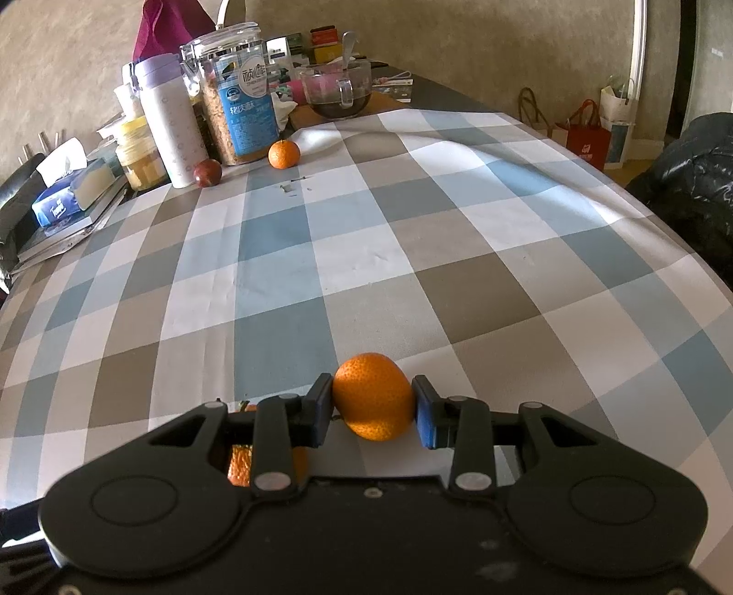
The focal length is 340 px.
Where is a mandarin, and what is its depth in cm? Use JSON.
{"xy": [372, 393], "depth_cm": 12.0}
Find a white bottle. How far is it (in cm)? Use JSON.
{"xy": [164, 95], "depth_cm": 30.0}
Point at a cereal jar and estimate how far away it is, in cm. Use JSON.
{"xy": [225, 58], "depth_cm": 29.4}
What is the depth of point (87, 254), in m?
0.320
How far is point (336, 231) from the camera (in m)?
0.271
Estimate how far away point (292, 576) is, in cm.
3.5
